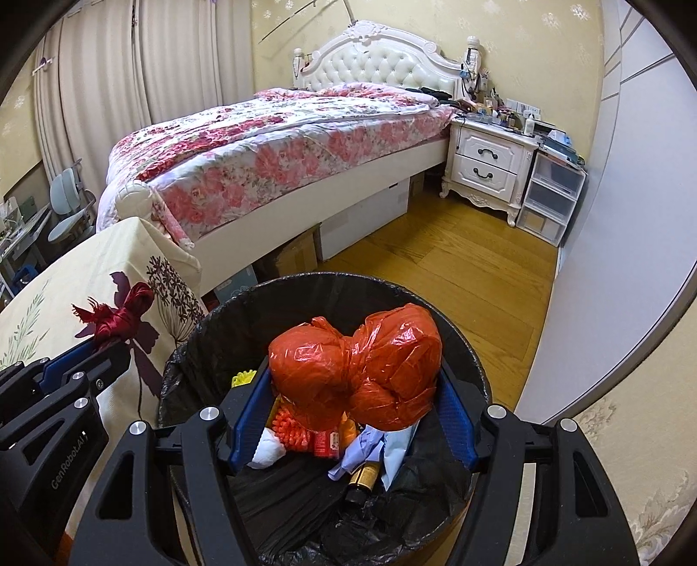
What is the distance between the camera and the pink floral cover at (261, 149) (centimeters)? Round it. 62 centimeters
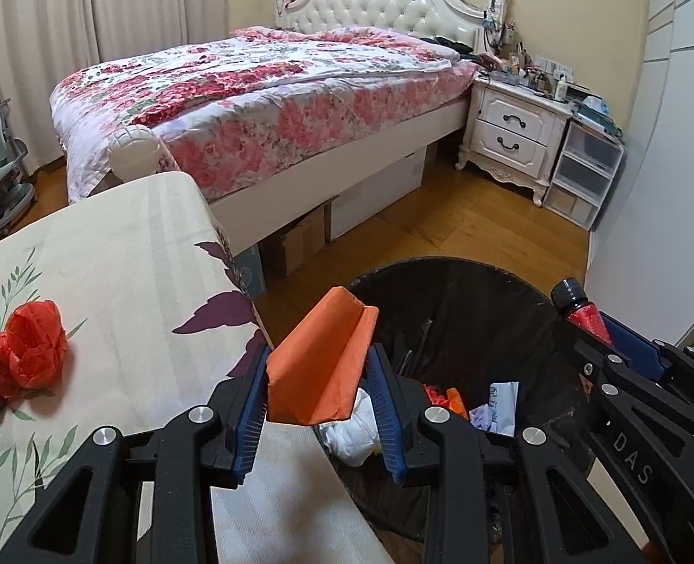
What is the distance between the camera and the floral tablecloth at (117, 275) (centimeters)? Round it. 20 centimeters
